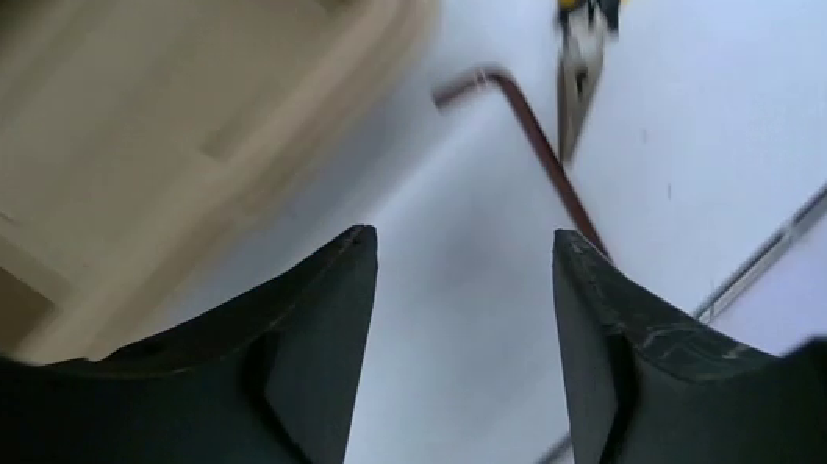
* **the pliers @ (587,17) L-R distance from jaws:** Right by 5.5cm
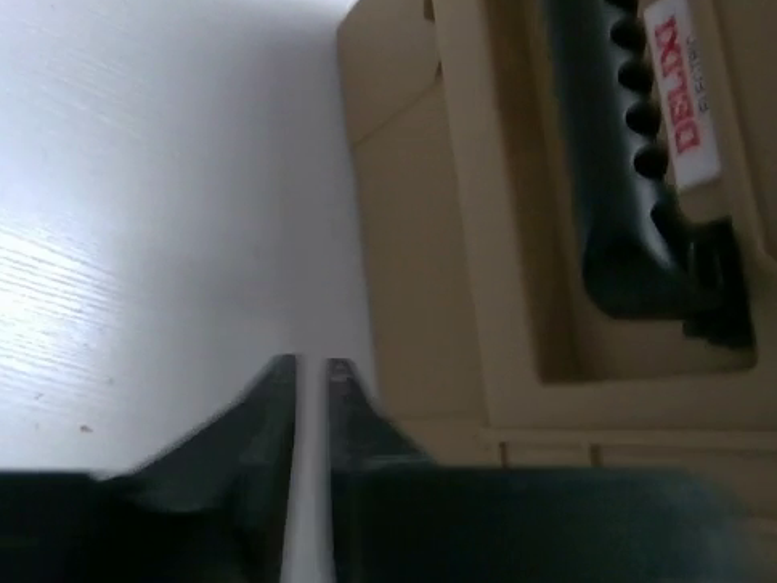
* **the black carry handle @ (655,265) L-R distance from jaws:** Right by 7.3cm
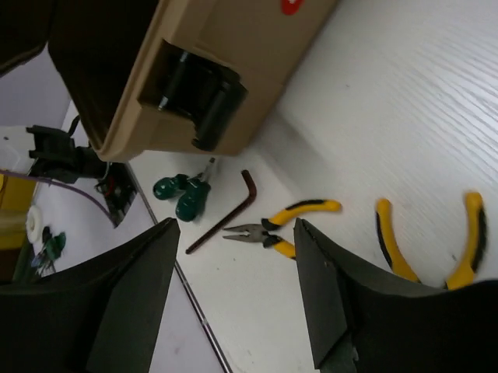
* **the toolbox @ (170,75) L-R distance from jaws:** Left by 5.4cm
